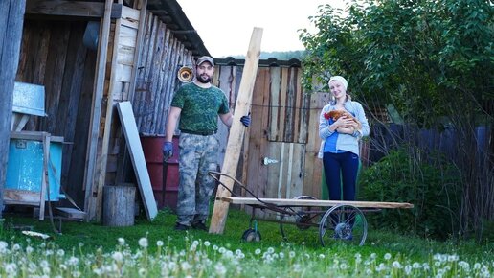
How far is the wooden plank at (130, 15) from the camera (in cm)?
1289.1
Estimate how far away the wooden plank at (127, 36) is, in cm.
1285.2
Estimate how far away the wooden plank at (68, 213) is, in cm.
1112.5
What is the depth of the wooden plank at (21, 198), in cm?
1018.8
